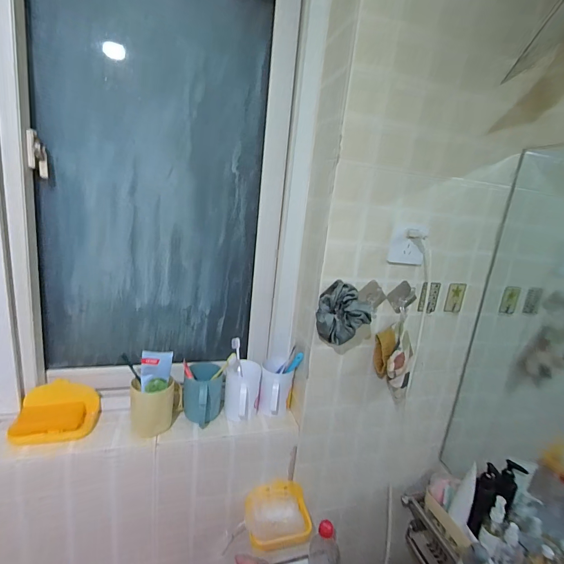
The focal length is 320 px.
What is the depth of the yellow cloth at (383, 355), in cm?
71.1
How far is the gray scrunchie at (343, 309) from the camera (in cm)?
63.5
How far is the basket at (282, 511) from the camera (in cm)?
70.8
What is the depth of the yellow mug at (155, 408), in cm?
66.3
